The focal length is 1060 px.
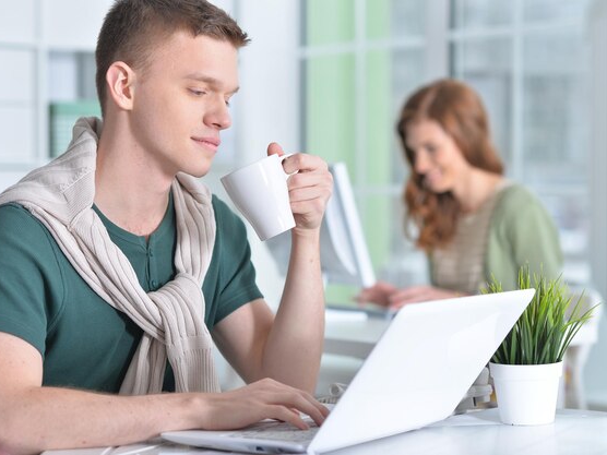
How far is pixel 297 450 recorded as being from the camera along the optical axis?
3.75ft

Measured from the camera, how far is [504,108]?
4634 millimetres

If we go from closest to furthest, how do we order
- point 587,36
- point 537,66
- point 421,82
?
point 587,36 → point 421,82 → point 537,66

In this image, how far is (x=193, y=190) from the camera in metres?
1.79

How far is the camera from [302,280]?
1.74 meters

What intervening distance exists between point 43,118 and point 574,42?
143 inches

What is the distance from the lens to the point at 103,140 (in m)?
1.70

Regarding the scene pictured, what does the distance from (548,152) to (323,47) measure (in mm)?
2241

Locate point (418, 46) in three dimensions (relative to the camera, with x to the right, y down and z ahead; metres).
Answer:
(0.45, -0.71, 4.18)

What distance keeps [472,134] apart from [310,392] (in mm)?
1646

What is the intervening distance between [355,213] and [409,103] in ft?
2.59

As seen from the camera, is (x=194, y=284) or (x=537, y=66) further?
(x=537, y=66)

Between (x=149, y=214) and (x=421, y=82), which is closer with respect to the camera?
(x=149, y=214)

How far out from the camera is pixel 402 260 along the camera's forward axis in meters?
4.88

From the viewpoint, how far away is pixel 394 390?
119 cm

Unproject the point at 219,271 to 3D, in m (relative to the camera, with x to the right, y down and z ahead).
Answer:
(-0.14, 0.07, 1.81)

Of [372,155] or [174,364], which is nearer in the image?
[174,364]

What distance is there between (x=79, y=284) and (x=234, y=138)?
318 cm

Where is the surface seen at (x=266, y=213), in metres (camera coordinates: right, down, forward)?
(-0.05, -0.02, 1.49)

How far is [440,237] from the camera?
10.7 feet

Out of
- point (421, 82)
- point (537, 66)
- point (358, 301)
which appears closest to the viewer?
point (358, 301)

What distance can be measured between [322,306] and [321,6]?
3.08 meters

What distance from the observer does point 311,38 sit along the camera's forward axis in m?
4.70
